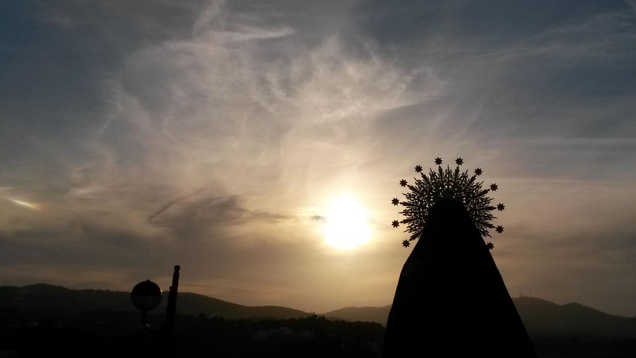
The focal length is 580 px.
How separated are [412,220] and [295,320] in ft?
185

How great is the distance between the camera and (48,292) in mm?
70536

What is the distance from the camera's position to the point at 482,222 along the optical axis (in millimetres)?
5594

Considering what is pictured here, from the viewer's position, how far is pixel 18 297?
6622cm

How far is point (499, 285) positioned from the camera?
3.97 m

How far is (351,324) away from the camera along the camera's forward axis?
54.2m

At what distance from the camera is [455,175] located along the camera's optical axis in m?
5.67

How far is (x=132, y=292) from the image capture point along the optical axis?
8.92 meters

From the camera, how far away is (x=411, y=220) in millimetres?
5764

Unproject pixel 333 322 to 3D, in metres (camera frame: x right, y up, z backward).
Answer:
(1.68, -14.17, -56.54)

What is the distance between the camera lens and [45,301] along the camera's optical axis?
68020 mm

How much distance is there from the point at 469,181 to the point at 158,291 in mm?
5544

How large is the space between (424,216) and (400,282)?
5.49ft

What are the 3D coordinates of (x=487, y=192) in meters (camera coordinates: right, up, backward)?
(1.66, -0.13, -5.52)

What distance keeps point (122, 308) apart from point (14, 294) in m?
11.6

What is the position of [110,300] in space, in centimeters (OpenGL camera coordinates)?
(-2476, -1466, -7124)
